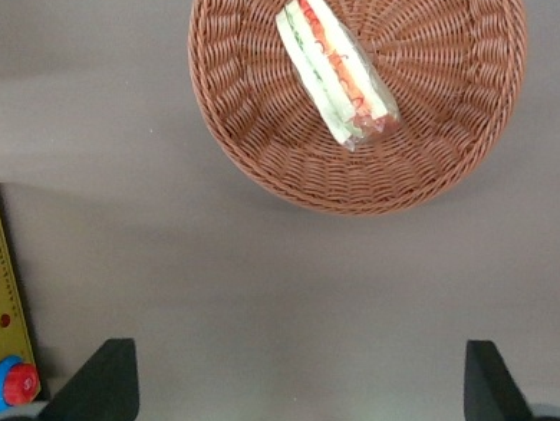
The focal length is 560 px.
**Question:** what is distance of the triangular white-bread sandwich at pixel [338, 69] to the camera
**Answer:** 437 millimeters

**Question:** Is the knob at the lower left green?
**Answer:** No, the knob at the lower left is red with a blue base.

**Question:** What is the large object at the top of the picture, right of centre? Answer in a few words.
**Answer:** A wicker basket

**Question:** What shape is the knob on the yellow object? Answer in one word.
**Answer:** Round

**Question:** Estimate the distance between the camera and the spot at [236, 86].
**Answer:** 527 millimeters

